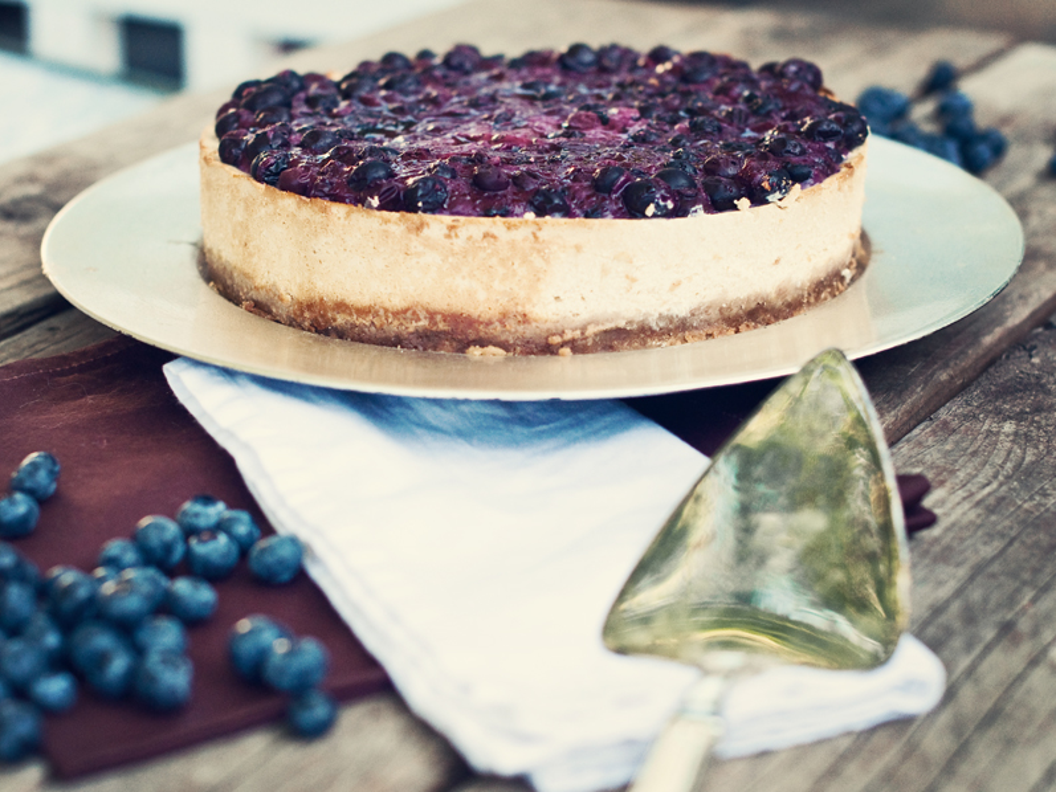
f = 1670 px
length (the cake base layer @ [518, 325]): 0.208 metres
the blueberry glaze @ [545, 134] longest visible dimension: 0.224 metres
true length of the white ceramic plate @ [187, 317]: 0.313 metres
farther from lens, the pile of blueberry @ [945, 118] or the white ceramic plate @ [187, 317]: the pile of blueberry
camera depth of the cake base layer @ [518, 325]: 0.530 metres
